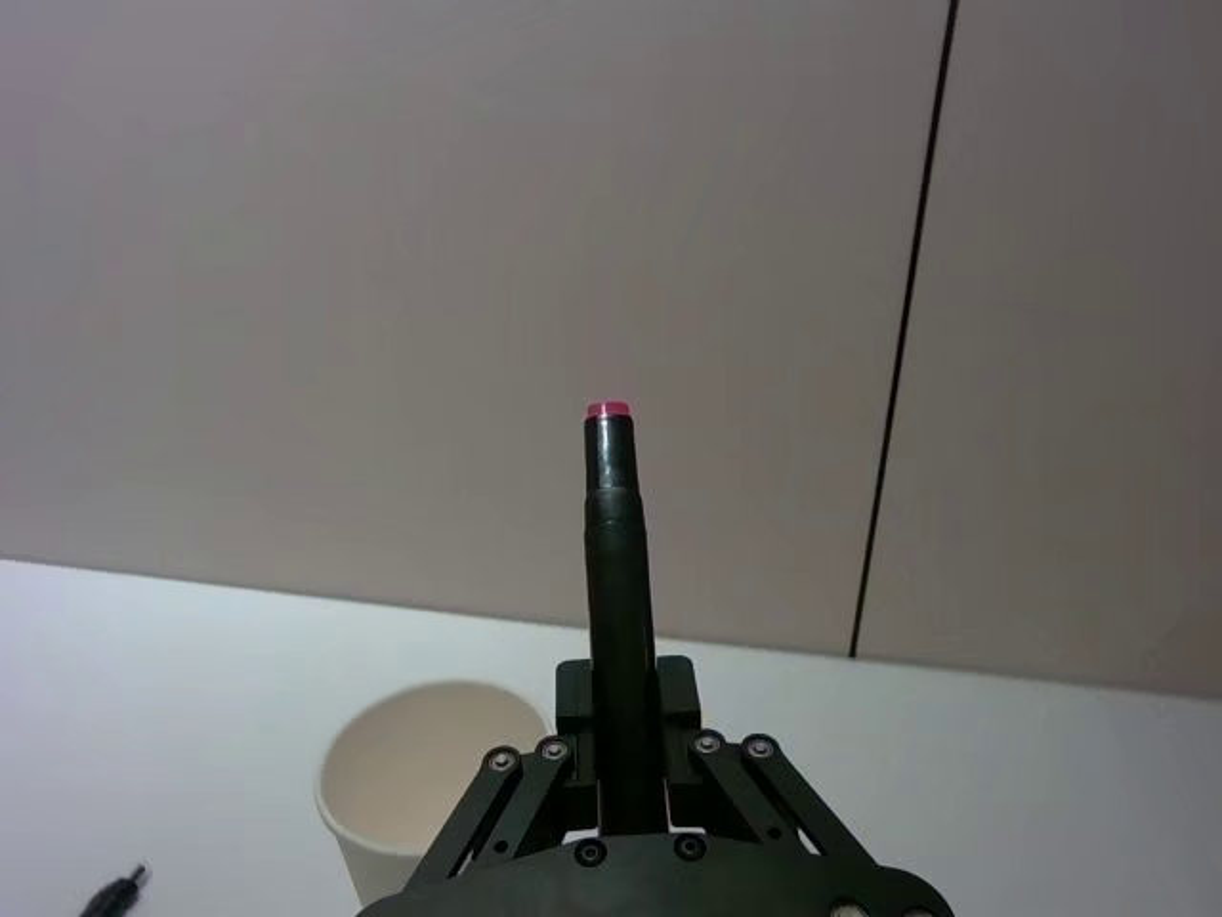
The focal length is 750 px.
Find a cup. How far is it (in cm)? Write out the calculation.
Pixel: (396, 768)
Edges: (338, 843), (488, 685)
Apparent size = √((488 − 338)² + (843 − 685)²) = 218 px
True size ≈ 8.6 cm
Distance = focal length × true size / apparent size = 750 × 8.6 / 218 = 29.6 cm
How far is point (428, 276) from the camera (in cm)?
45.5
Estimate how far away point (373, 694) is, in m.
0.463
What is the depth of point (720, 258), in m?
0.419
